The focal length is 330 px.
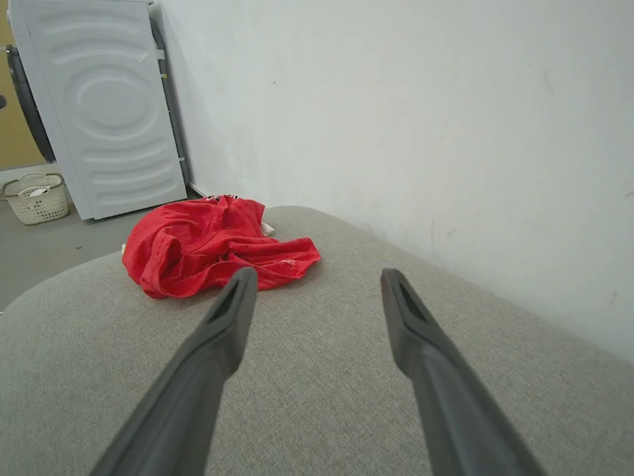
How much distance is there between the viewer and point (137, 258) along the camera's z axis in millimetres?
398

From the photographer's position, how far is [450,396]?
0.06m

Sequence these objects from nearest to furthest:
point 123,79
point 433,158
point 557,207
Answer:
point 557,207 → point 433,158 → point 123,79

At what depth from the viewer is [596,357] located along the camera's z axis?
0.31m

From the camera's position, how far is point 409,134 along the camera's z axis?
0.56m

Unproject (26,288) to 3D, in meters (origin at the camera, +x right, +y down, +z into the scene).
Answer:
(-0.988, 0.172, 1.090)

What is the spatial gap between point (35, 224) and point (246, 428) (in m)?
1.89

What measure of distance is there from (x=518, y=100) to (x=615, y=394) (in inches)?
13.35

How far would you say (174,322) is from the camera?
33.2 cm

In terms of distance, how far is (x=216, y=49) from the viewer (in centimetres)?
106.1

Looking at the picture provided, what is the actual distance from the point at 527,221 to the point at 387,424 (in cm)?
35.9

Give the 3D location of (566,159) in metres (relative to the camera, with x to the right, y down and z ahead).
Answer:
(0.301, -0.095, 0.383)

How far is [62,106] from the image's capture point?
1298mm

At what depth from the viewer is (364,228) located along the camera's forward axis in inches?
28.93

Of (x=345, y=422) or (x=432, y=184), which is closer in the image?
(x=345, y=422)

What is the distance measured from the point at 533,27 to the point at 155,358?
0.54m

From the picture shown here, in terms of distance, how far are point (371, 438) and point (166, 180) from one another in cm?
169.8

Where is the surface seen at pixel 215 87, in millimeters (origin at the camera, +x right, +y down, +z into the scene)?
(-361, -534, 1155)

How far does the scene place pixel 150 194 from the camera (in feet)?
5.35

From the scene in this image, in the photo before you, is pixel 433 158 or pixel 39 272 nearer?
pixel 433 158

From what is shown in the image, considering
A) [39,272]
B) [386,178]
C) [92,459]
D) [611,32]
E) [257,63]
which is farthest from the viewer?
[39,272]

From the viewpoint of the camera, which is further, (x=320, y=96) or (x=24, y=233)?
(x=24, y=233)
